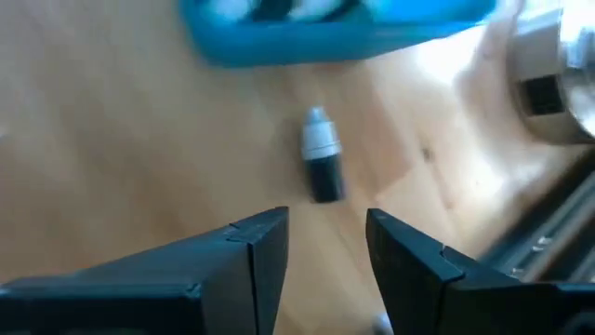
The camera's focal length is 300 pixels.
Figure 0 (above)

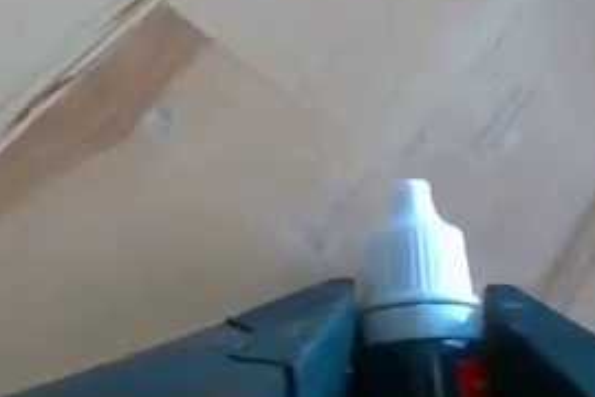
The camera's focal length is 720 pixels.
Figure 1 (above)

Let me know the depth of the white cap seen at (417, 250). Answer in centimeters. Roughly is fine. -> 10 centimetres from the camera.
